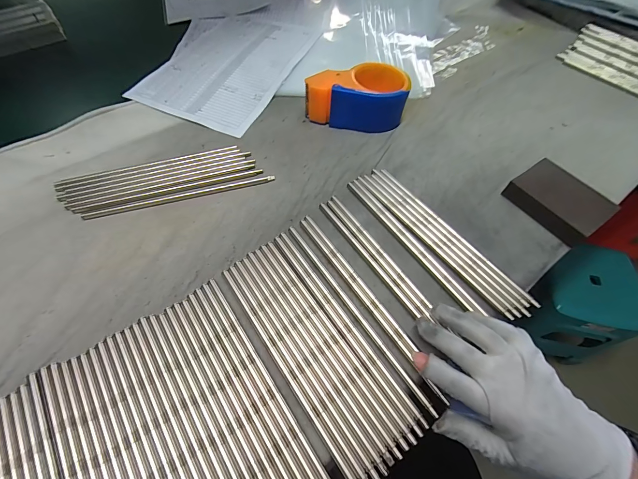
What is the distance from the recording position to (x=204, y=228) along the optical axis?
35.2 cm

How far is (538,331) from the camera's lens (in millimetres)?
888

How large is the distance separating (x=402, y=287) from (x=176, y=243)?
252 millimetres

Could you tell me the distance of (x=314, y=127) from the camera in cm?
44.5

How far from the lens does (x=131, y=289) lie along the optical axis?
0.31 m

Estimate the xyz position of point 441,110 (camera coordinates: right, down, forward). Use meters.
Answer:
(0.186, -0.197, 0.464)

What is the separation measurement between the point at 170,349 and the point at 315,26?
1.948 feet

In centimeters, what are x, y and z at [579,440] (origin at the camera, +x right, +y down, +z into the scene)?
(18.7, 14.4, 21.8)

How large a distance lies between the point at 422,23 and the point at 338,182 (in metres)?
0.44

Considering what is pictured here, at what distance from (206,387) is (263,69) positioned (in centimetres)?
47.0

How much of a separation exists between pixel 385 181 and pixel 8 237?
44.3 centimetres

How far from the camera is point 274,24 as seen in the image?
1.922 ft

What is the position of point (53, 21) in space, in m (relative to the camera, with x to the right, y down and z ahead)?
(-0.481, -0.394, 0.551)

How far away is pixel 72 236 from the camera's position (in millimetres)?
347

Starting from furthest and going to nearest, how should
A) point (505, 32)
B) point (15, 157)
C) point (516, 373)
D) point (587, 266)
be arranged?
point (587, 266), point (505, 32), point (15, 157), point (516, 373)

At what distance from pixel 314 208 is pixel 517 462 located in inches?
11.33

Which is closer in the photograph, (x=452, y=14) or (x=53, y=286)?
(x=53, y=286)

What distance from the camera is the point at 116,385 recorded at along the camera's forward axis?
0.27 metres

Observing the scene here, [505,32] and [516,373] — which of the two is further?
[505,32]

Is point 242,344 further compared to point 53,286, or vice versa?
point 53,286

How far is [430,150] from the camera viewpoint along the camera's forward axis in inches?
16.54

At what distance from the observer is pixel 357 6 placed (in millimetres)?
616

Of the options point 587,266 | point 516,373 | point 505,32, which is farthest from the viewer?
point 587,266
